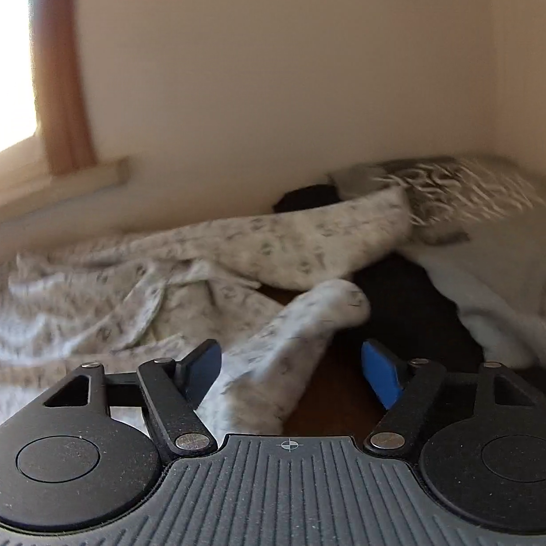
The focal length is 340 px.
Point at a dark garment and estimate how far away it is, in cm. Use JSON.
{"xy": [310, 196], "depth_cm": 39.7}
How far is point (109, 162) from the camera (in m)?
0.373
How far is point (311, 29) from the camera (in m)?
0.343
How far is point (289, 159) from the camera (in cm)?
41.8
